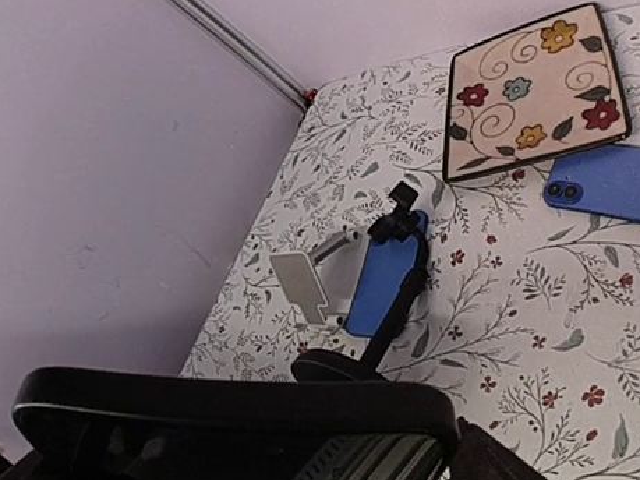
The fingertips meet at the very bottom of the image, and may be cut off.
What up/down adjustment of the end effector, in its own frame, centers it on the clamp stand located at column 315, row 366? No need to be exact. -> 17 centimetres down
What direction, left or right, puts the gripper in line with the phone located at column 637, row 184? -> right
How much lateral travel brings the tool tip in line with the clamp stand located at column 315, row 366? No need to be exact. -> 5 centimetres to the right
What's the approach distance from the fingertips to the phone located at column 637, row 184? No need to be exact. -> 23 centimetres
